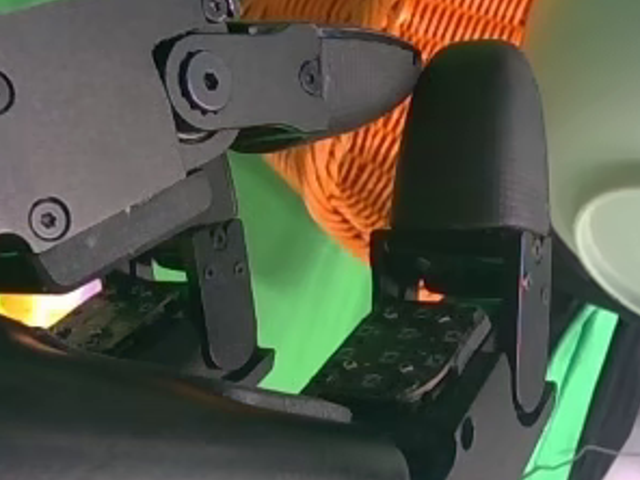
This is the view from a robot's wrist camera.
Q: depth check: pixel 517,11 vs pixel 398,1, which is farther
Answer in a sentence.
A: The more distant is pixel 517,11.
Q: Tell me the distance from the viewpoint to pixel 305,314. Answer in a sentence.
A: I'd say 49.5 centimeters.
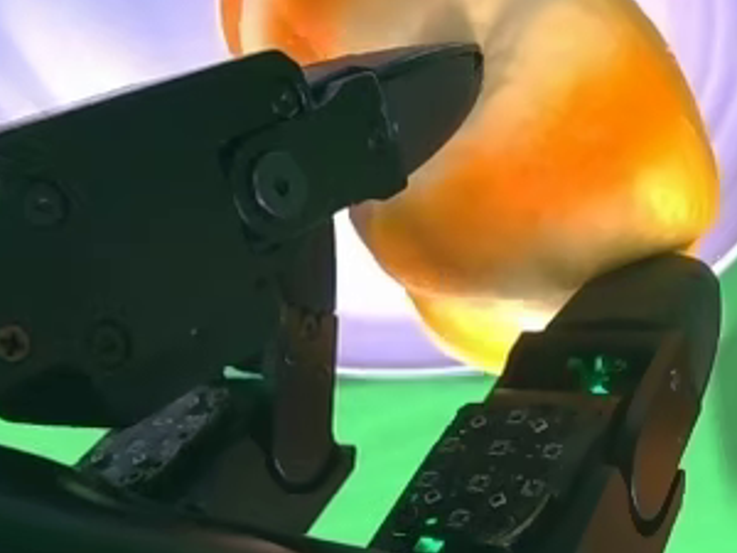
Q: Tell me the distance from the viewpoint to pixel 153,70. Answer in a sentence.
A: I'd say 21.5 centimeters.
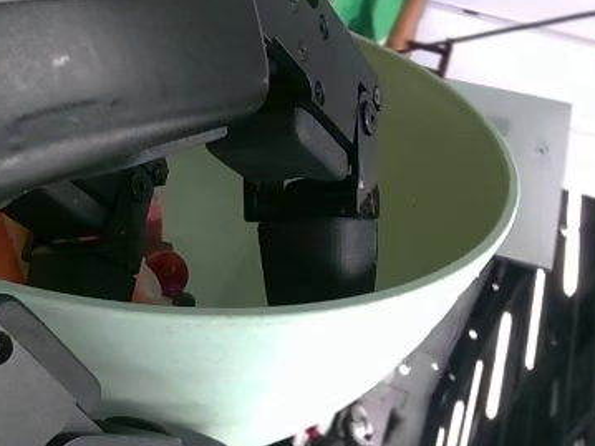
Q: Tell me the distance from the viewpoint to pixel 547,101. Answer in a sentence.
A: I'd say 153.2 centimeters.
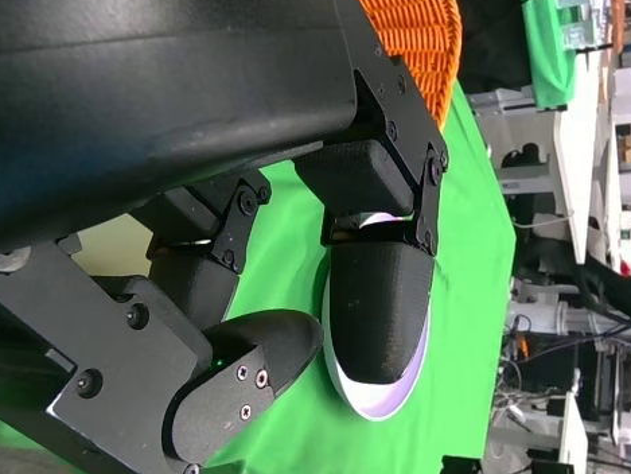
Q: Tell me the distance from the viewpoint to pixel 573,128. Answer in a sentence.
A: I'd say 134.5 centimeters.
